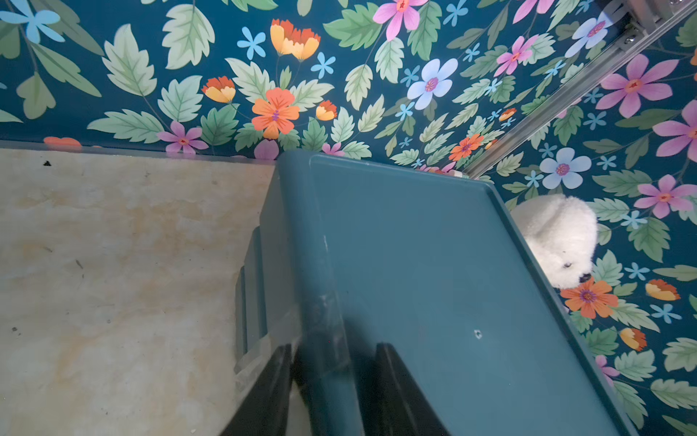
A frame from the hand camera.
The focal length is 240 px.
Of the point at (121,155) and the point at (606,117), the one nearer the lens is the point at (121,155).
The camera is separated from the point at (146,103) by 0.304 m.
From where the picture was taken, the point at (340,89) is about 0.374 m away.
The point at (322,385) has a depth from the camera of 0.076 m.
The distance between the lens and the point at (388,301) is 0.113 m.
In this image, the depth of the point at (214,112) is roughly 0.340 m.
